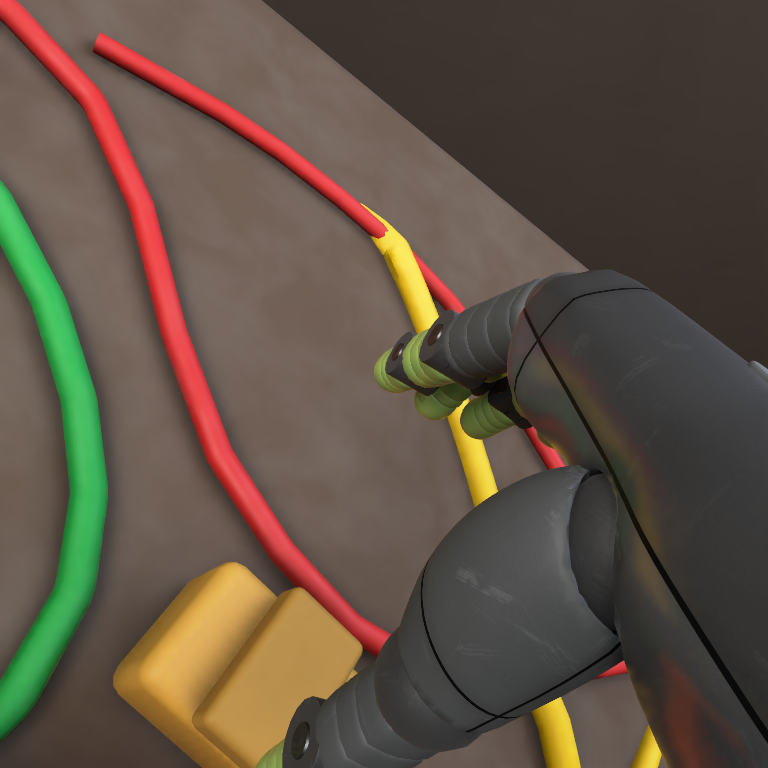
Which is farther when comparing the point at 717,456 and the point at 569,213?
the point at 569,213

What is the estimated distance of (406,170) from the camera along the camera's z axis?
1.757 ft

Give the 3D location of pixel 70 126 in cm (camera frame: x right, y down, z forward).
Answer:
(-17.0, -14.0, 38.4)

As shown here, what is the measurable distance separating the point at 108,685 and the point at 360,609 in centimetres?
12.9

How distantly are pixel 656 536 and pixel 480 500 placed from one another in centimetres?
36.4

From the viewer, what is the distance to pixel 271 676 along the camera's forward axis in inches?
10.30

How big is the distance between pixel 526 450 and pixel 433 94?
3.616 ft

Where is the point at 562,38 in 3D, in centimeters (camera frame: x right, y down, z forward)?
(31.7, -61.3, 125.3)

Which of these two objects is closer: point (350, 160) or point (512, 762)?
point (512, 762)

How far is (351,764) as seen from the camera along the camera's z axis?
13.0 centimetres

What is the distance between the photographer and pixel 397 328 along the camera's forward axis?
465mm

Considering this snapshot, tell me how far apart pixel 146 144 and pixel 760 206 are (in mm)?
1347

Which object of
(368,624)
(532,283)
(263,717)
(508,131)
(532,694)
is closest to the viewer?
(532,694)

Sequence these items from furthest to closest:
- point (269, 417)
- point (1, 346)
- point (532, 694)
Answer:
1. point (269, 417)
2. point (1, 346)
3. point (532, 694)

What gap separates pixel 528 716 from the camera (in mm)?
405

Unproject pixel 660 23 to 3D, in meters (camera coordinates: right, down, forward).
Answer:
(0.467, -0.609, 1.192)

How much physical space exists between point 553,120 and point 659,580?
4.709 ft

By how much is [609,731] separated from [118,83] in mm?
489

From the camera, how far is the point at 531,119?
1387 millimetres

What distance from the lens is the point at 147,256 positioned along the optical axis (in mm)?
369

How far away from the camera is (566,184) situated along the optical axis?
1479mm

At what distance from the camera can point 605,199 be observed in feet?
4.862

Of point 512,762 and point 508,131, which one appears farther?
point 508,131
